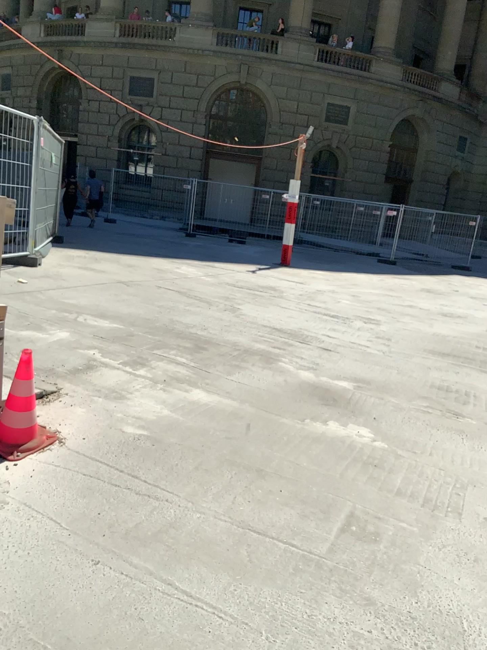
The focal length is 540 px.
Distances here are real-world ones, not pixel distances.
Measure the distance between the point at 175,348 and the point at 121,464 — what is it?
2014 mm

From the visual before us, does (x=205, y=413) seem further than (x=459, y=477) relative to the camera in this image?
Yes

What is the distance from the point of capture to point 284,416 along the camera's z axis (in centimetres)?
336

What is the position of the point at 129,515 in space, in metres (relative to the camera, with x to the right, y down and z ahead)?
(-0.47, 0.78, 2.19)

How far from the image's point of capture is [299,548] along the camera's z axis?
82.8 inches

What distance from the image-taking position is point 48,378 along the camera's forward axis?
3449mm

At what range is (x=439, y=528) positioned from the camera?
2.34 m

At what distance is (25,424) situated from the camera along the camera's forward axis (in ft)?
8.49

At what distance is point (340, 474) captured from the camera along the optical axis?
2.70 meters

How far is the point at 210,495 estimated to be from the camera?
94.2 inches

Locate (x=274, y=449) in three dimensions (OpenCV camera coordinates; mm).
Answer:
(156, 672, 2891)

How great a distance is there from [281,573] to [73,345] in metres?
2.73

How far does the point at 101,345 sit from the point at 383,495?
2.56 metres

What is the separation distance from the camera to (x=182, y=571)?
75.4 inches

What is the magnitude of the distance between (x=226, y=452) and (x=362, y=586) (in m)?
1.04

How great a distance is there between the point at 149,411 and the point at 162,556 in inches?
50.4

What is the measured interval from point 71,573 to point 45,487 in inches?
21.7

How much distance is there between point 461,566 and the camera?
2105 mm

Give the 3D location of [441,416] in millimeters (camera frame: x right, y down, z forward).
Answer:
(1365, 647, 3770)
